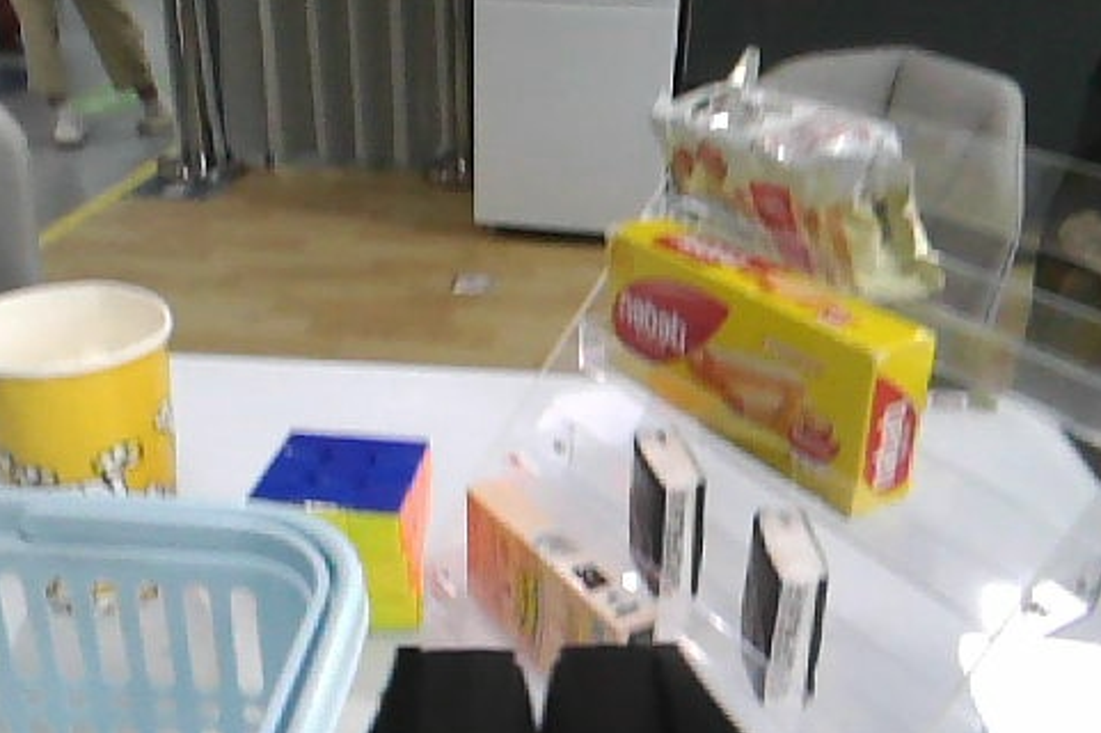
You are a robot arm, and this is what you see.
**Question:** I'm curious how wide the orange box @ (811, 376) is. Give it in mm. Reply in plain English.
**Answer:** Probably around 87 mm.

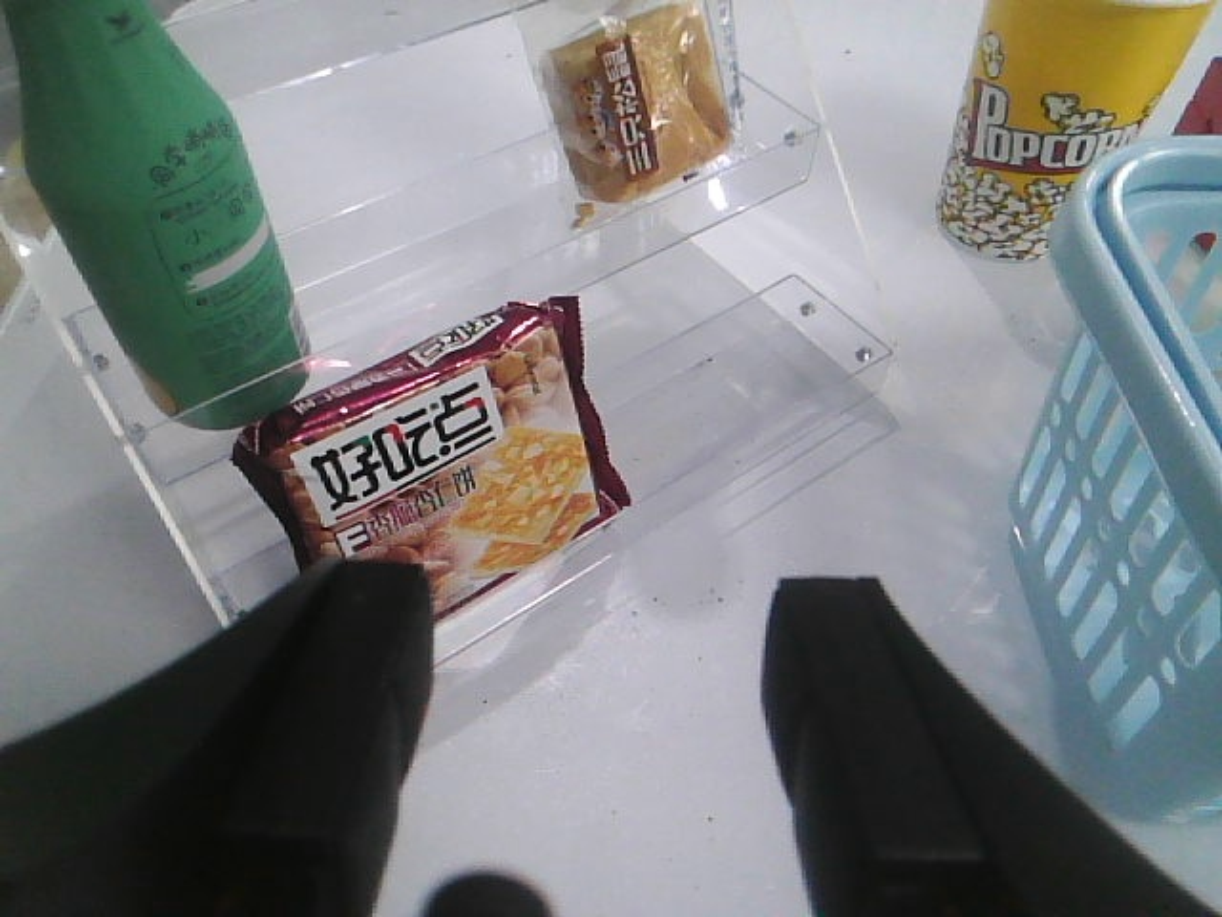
**Question:** I'm curious how wide the maroon snack packet @ (455, 459) is. Give it in mm. Reply in plain English.
**Answer:** Probably around 135 mm.

